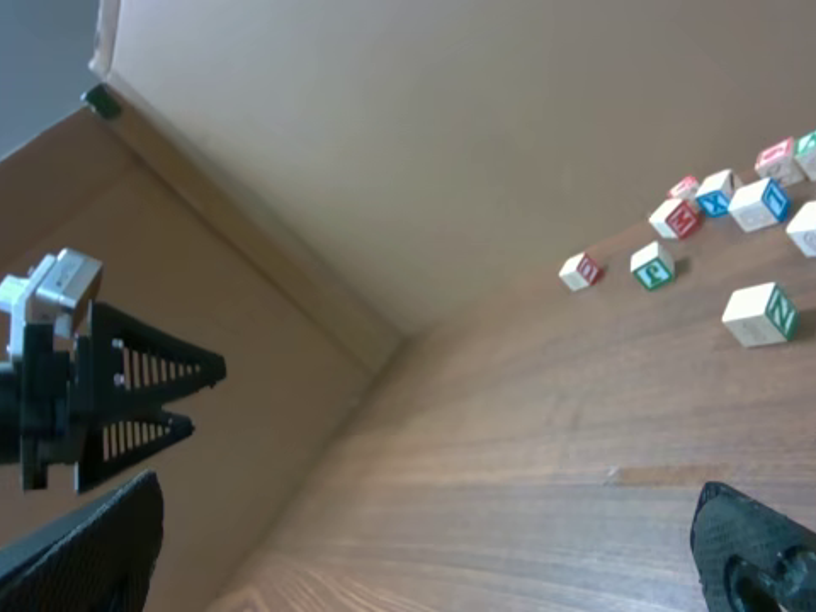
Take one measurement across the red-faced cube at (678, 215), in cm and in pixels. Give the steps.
Real span: about 4.4 cm
Edge pixels: (658, 232), (693, 204)
Span in pixels = sqrt((693 - 658)^2 + (232 - 204)^2) = 45 px
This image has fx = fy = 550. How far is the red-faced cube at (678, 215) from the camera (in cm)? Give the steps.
Depth = focal length * real span / span in pixels = 550 * 4.4 / 45 = 53.8 cm
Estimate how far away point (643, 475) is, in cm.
37.3
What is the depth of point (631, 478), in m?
0.378
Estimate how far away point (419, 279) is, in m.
1.013
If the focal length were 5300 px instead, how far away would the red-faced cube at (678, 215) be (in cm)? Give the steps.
Depth = focal length * real span / span in pixels = 5300 * 4.4 / 45 = 518.2 cm
